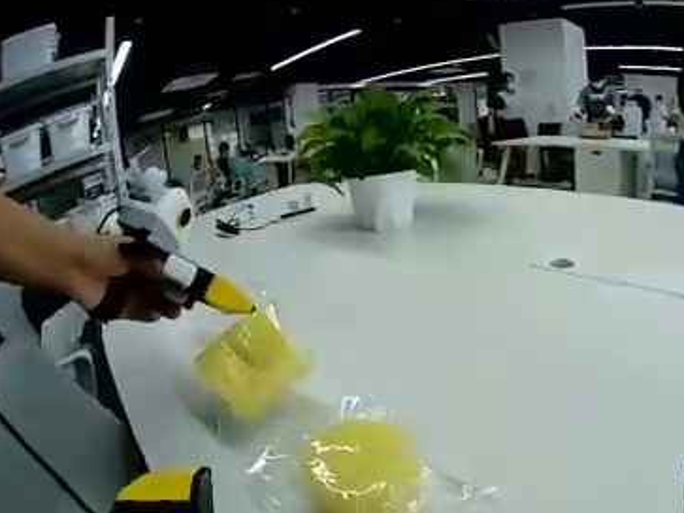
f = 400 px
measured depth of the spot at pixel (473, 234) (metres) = 0.76
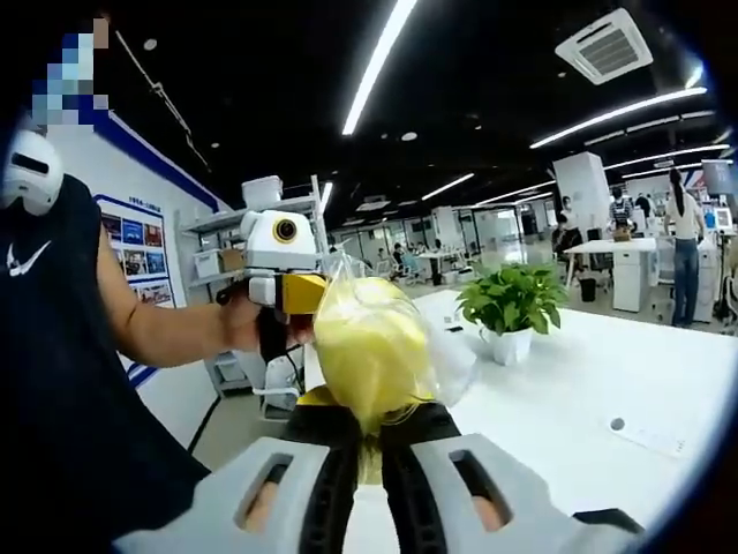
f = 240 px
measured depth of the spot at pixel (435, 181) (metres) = 5.13
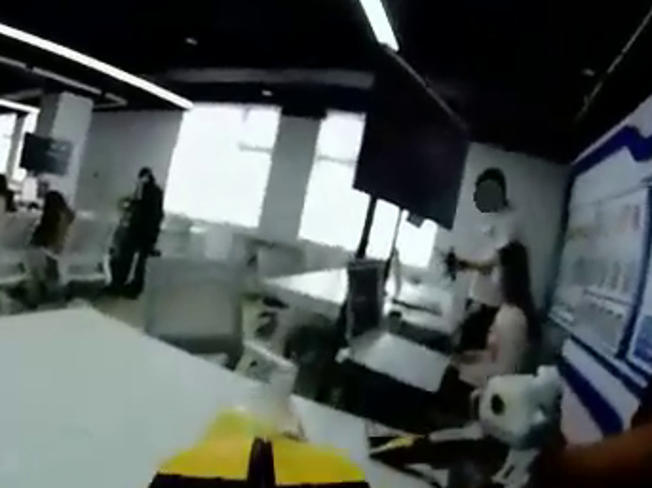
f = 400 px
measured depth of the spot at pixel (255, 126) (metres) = 4.99
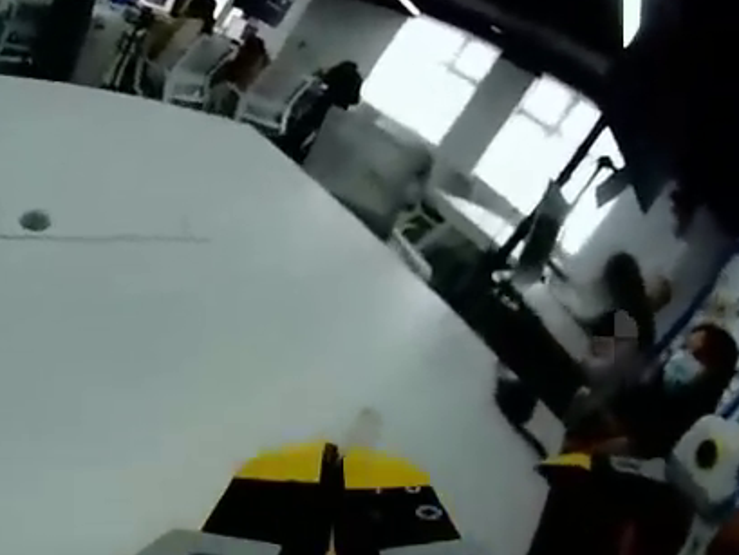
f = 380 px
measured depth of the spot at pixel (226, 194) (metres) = 0.61
